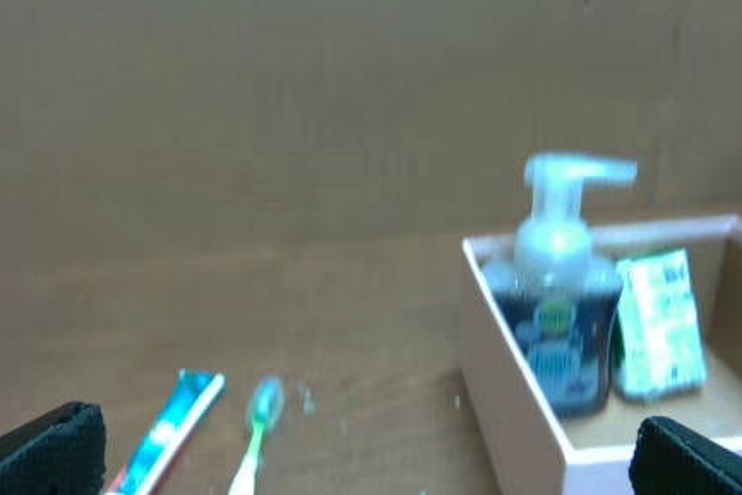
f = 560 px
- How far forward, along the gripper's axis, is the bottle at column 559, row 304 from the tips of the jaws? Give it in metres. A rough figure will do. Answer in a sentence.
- The approach-axis offset between the TCP and the bottle at column 559, row 304 is 0.20 m.
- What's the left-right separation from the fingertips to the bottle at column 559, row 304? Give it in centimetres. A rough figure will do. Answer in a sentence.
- To line the gripper up with the bottle at column 559, row 304, it needs to move 11 cm right.
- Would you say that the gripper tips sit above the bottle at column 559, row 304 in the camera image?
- No.
